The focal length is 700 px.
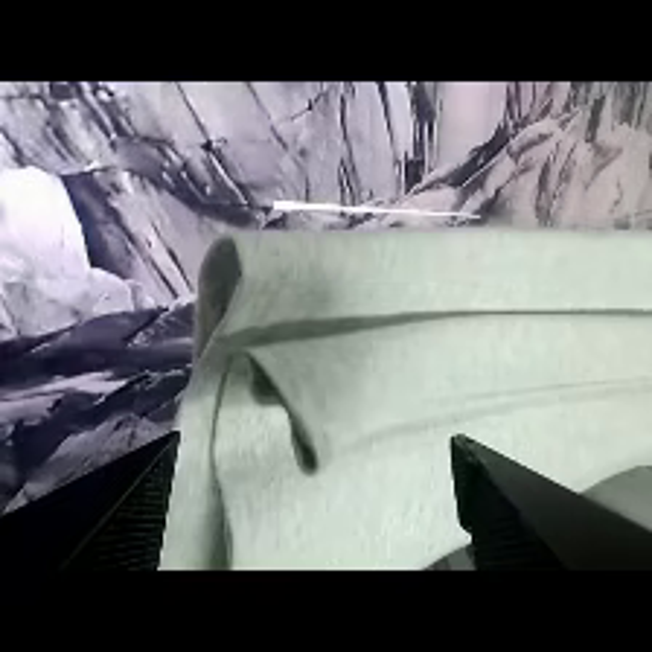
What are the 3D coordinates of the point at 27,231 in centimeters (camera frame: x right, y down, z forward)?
(-6.9, -2.7, 17.4)

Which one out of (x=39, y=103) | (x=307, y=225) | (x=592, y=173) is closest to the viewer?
(x=39, y=103)

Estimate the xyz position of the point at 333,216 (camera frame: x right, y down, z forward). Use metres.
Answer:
(0.009, -0.041, 0.236)

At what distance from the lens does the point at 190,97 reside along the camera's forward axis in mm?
187

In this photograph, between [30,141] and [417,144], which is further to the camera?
[417,144]

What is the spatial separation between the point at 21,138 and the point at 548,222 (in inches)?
9.33

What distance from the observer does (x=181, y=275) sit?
20.8 centimetres

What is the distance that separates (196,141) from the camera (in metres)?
0.193

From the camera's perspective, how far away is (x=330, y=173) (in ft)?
0.748

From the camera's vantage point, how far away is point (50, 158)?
171 millimetres

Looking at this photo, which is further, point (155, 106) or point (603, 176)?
point (603, 176)

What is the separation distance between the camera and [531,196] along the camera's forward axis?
304mm

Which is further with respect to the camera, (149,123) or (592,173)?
(592,173)

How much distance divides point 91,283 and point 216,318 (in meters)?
0.045

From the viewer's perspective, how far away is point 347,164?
231 mm

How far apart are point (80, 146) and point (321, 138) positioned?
7.8 cm

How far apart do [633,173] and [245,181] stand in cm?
23.3

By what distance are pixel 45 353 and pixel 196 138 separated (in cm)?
7.2

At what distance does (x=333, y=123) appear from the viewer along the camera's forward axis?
0.220 meters

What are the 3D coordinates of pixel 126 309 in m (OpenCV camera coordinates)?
(-0.051, -0.008, 0.201)

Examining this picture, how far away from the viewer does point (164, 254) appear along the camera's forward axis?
0.202 m

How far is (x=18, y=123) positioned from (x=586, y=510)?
0.145m

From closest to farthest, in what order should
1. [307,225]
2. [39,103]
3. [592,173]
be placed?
[39,103] → [307,225] → [592,173]
